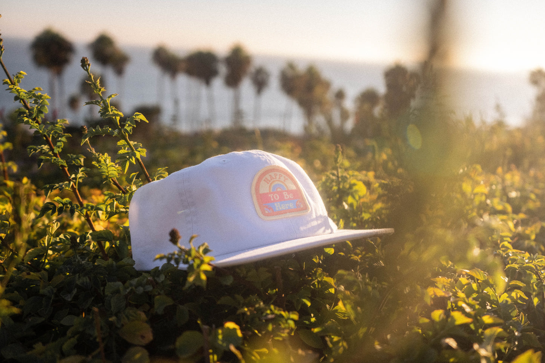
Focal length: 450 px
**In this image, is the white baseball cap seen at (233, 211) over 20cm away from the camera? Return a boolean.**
true

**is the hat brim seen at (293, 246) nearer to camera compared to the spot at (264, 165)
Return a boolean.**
true

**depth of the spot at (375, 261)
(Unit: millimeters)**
486mm

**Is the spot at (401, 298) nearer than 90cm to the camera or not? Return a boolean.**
true

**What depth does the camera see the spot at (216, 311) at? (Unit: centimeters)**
42.2cm

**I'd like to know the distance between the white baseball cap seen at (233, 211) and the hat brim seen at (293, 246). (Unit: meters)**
0.080m

